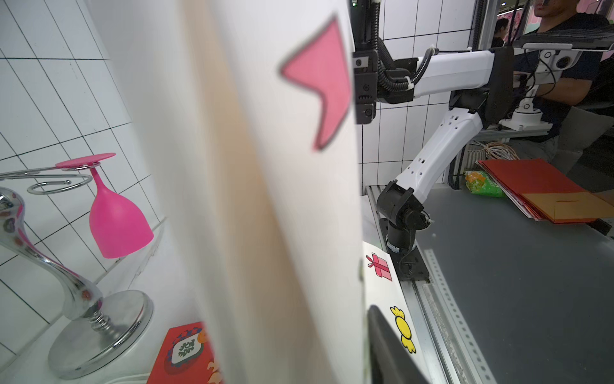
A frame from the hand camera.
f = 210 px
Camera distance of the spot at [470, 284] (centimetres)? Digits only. 42.2
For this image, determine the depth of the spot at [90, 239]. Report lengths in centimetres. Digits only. 53.4
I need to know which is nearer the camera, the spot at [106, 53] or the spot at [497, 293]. spot at [497, 293]
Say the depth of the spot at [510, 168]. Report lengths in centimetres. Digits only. 66.8
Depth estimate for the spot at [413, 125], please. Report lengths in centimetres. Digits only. 68.3
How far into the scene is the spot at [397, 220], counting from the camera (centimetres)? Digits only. 44.1
